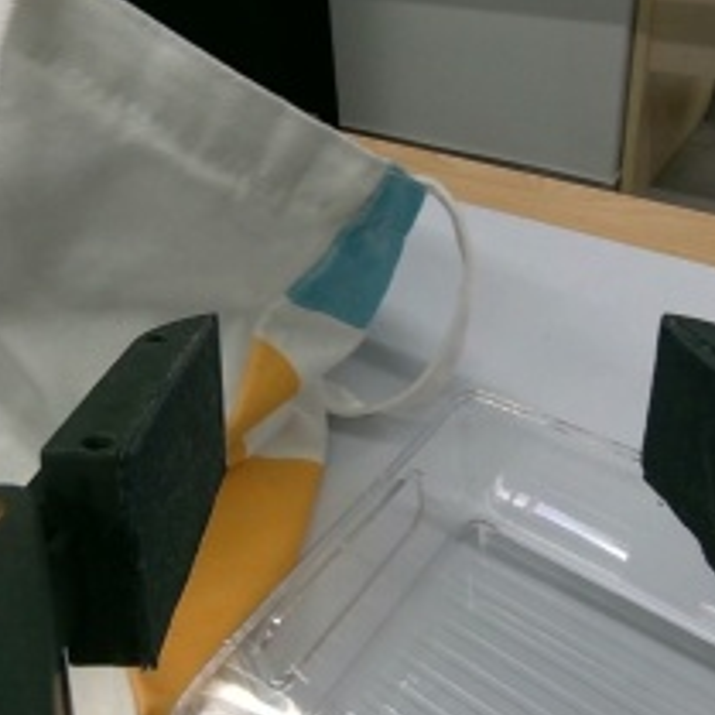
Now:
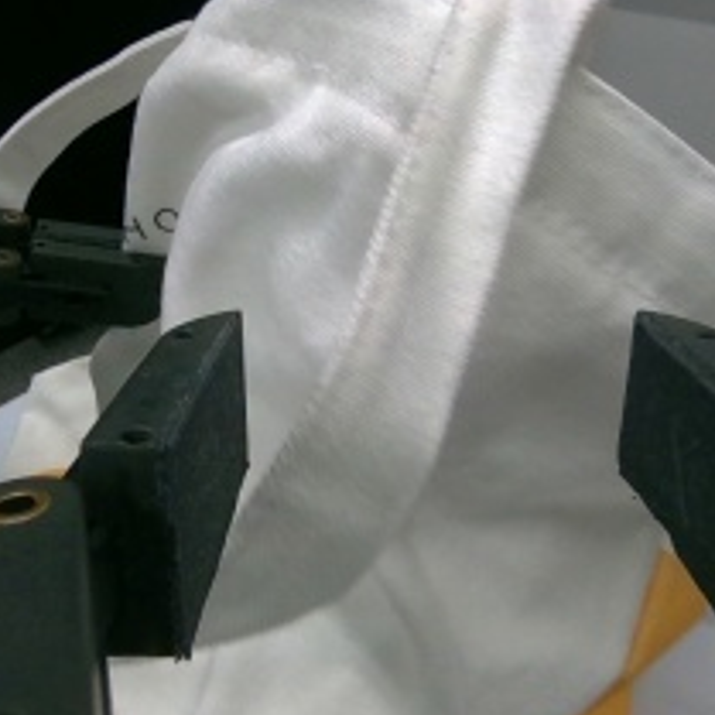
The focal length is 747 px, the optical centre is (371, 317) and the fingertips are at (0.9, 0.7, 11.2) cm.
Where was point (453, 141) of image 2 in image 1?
out of view
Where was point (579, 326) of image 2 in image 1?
[101, 146]
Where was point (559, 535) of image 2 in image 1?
[166, 318]
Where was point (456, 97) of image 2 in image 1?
out of view
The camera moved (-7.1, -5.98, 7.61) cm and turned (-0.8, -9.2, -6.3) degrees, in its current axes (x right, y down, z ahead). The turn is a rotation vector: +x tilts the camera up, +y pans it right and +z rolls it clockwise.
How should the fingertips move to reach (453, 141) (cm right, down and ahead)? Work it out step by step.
Match in image 1: out of view, so can't triangulate
Estimated depth ≈ 12.9 cm
Right of the camera = (x − centre x) × depth ÷ focal length = (453 − 371) × 12.9 ÷ 747 = 1.4 cm
Down from the camera = (y − centre y) × depth ÷ focal length = (141 − 317) × 12.9 ÷ 747 = -3.0 cm
From the fingertips = (right, down, depth) − fingertips = (1.4, -3.0, 12.9) − (0.9, 0.7, 11.2) = (0.5, -3.7, 1.7) cm
Is that point where the fingertips would close? no
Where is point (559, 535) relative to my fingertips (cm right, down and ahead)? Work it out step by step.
Match in image 1: (166, 318)
Lens distortion: small
Without the rotation = (166, 318) rotated by (0.8, 9.2, 6.3) degrees = (292, 292)
Parallax in x = 292 − 559 = -267 px
Pixels from centre = 292 − 371 = -79 px
Depth = (focal length × move right − pixels from centre × move ahead) ÷ parallax = (747 × (-7.1) − (-79) × 7.61) ÷ (-267) = (-5303.7 − (-601.19)) ÷ (-267) = -4702.51 ÷ (-267) = 17.6 cm
Right of the camera = (x − centre x) × depth ÷ focal length = (559 − 371) × 17.6 ÷ 747 = 4.4 cm
Down from the camera = (y − centre y) × depth ÷ focal length = (535 − 317) × 17.6 ÷ 747 = 5.1 cm
From the fingertips = (right, down, depth) − fingertips = (4.4, 5.1, 17.6) − (0.9, 0.7, 11.2) = (3.5, 4.4, 6.4) cm
Is that point where the fingertips would close? no
